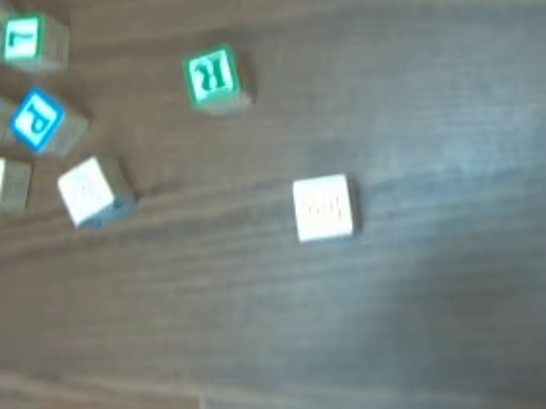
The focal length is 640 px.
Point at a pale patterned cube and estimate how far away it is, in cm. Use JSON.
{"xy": [96, 190], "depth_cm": 37.3}
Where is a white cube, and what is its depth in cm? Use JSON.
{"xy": [321, 194], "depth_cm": 33.8}
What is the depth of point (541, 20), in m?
0.350
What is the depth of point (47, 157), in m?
0.419
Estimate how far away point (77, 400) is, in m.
0.395
